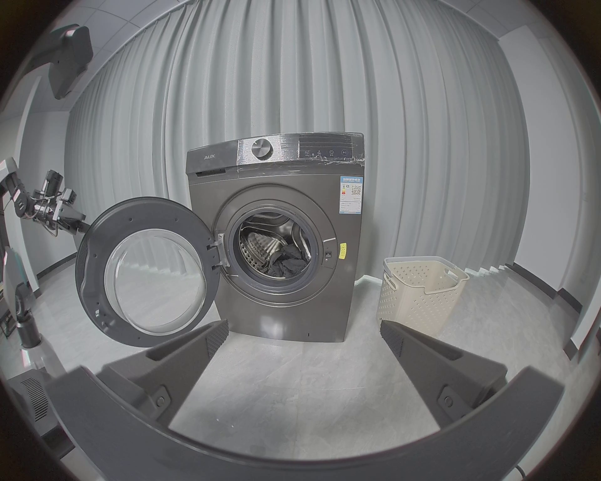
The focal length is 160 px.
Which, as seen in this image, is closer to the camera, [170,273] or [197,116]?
[197,116]

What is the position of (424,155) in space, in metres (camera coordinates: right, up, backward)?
(0.802, 0.549, -0.824)

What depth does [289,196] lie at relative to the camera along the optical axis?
1.584ft

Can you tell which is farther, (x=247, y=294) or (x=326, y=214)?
(x=247, y=294)

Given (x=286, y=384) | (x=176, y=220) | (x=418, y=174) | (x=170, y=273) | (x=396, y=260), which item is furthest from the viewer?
(x=170, y=273)

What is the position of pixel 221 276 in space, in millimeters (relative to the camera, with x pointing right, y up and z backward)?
(-314, -148, -603)

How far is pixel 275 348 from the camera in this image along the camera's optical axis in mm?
661

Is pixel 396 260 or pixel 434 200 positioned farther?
pixel 434 200

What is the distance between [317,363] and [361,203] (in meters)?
0.65

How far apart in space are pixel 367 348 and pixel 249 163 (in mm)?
879

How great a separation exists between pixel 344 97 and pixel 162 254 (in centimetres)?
189.8

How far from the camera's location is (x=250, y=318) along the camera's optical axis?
662 millimetres

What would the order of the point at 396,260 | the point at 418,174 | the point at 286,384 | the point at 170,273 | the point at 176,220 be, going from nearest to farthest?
1. the point at 176,220
2. the point at 286,384
3. the point at 396,260
4. the point at 418,174
5. the point at 170,273

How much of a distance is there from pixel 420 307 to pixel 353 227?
46.1 centimetres

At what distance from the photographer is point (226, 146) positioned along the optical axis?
0.44m

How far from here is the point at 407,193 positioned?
944 mm

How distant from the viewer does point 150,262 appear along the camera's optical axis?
1265mm

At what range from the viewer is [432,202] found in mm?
937

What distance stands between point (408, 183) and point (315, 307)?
961 millimetres

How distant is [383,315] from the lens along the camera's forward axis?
0.70 metres

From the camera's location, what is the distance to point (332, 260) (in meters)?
0.54

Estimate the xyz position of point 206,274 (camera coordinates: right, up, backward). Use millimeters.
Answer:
(-327, -120, -513)

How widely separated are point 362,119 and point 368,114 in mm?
51
